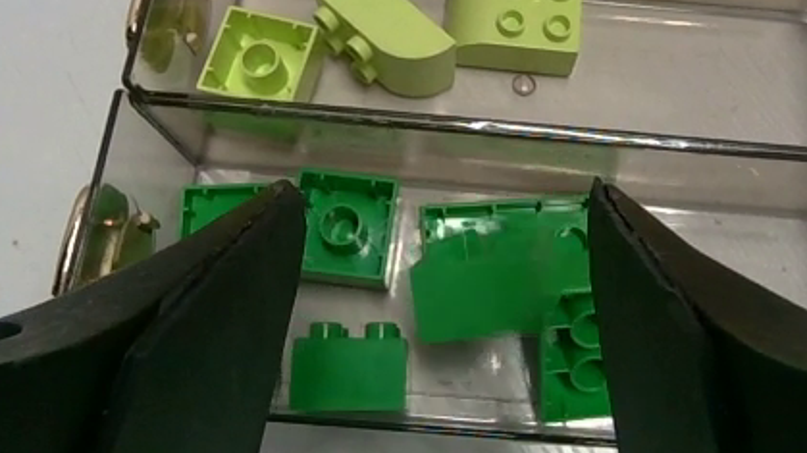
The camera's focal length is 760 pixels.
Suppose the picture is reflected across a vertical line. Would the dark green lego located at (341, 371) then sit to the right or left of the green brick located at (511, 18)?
Right
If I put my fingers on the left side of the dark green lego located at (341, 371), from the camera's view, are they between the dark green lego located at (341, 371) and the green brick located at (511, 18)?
No
